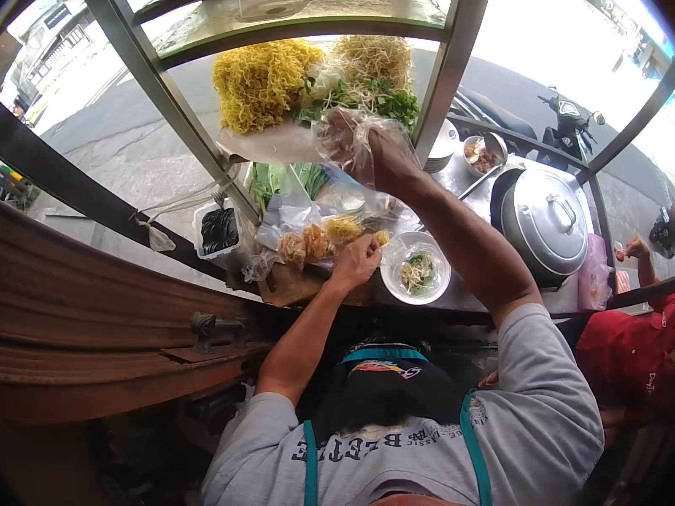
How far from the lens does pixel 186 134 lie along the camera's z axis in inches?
12.30

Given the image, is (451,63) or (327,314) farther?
(327,314)

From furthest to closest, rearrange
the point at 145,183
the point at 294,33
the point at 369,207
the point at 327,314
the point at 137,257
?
the point at 145,183
the point at 137,257
the point at 369,207
the point at 327,314
the point at 294,33

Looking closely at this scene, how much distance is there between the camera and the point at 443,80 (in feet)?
0.803

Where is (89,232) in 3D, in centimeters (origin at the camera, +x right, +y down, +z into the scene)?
(-218.3, -16.2, 149.9)

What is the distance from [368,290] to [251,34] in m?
0.566

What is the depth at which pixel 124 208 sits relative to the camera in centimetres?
28.0

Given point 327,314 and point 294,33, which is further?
point 327,314

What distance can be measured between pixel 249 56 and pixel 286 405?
1.970ft

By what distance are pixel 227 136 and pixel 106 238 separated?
2.467m

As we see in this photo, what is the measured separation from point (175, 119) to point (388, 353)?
2.150ft

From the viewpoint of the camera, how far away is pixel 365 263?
1.652 feet

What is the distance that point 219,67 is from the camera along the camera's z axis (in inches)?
13.94

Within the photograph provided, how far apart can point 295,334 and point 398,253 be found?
10.51 inches

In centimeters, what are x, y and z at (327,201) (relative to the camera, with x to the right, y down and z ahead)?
(-2.7, -13.4, 66.4)

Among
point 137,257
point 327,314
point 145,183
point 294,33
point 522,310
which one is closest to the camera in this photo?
point 294,33

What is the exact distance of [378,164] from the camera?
0.924 ft

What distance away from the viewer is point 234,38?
0.200 meters

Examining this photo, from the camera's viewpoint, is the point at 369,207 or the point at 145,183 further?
the point at 145,183

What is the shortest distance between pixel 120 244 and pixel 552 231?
2831mm

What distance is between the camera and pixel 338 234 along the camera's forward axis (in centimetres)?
62.8

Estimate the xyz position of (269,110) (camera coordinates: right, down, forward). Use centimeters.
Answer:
(-12.6, -26.8, 42.4)

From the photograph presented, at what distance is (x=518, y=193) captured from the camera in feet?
1.936
